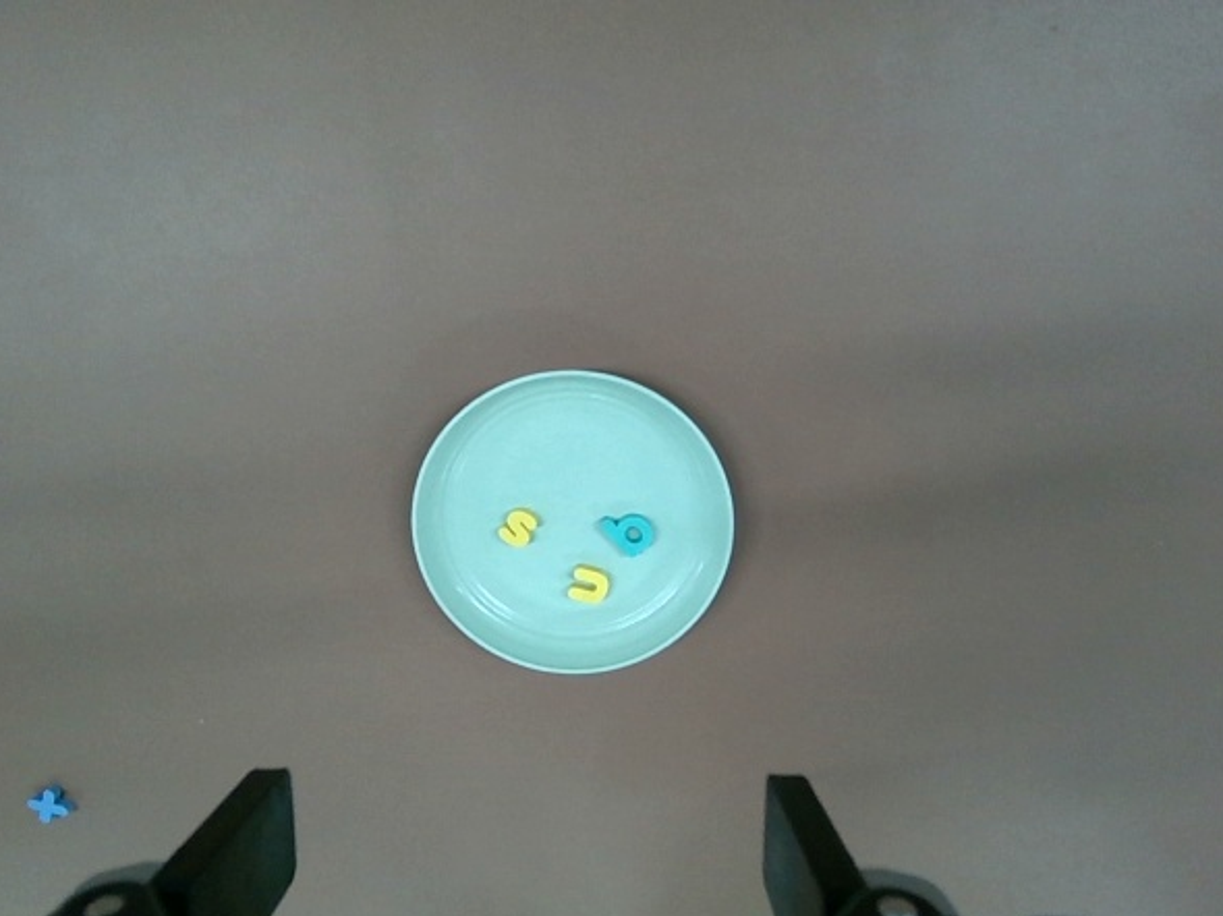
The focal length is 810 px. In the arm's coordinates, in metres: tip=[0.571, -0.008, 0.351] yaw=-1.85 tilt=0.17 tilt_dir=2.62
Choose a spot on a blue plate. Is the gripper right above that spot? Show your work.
Blue plate: at (577, 446)
Going straight down, the gripper lands at: (587, 442)
Gap right in the picture ≈ -0.006 m
Gap up in the picture ≈ -0.003 m
Picture right, in the arm's axes = (cos(yaw), sin(yaw)) = (cos(-1.85), sin(-1.85)) = (-0.276, -0.961)
Picture up, in the arm's axes = (-sin(yaw), cos(yaw)) = (0.961, -0.276)
Move = gap right · picture right + gap up · picture up = -0.006 · (-0.276, -0.961) + (-0.003) · (0.961, -0.276) = (-0.001, 0.007) m
Goal = tip + move = (0.571, -0.008) + (-0.001, 0.007) = (0.570, -0.001) m
Length of the move = √((-0.001)² + 0.007²) = 0.007 m
Lined up (within 0.02 m)? 0.007 < 0.02, so yes
